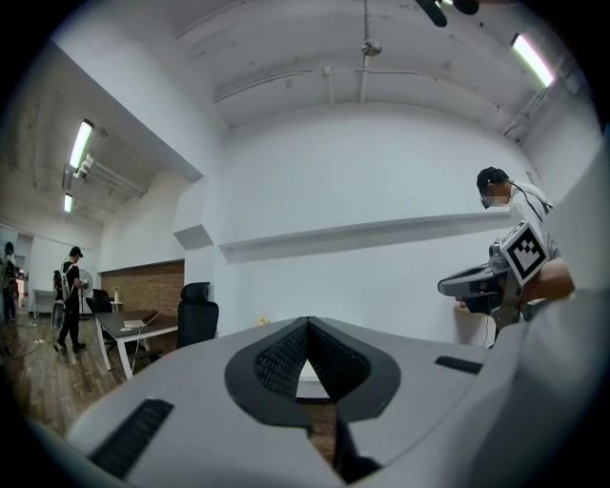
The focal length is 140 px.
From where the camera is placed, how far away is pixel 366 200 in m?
1.025

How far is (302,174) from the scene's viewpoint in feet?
3.836

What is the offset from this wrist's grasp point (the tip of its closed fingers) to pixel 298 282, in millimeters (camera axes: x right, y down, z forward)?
(-62, 260, 1036)

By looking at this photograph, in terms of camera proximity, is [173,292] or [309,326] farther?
[173,292]

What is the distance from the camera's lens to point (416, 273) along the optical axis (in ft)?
3.280

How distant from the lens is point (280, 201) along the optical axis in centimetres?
114.5

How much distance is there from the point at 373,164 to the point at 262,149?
1.120 m

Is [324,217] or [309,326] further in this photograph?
[324,217]

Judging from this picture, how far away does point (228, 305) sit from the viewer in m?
1.149

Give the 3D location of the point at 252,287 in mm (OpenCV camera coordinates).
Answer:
(-471, 383, 1202)

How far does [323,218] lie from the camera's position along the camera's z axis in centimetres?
105.1

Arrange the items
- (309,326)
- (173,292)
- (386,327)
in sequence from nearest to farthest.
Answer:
(309,326), (386,327), (173,292)

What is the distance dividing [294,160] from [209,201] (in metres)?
0.869

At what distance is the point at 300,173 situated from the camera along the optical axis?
1.176m

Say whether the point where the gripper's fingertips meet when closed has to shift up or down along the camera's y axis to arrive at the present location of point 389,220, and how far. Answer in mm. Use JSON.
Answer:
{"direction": "up", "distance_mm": 229}

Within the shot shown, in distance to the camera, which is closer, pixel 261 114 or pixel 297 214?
pixel 297 214

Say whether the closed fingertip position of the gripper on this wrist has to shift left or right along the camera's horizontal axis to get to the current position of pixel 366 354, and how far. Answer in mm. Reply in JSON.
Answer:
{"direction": "right", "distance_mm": 21}

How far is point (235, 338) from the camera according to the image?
0.070 meters

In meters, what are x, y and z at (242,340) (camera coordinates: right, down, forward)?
(-0.036, 0.055, 0.069)

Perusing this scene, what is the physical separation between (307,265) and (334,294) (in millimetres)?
312

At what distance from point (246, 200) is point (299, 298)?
96.8cm

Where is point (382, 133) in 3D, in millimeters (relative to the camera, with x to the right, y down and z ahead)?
(776, -1111, 1135)

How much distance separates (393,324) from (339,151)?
5.092 feet

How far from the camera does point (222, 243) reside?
1159mm

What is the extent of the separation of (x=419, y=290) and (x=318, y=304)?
0.841 m

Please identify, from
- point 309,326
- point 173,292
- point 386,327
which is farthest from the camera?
point 173,292

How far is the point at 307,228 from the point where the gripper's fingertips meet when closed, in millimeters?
962
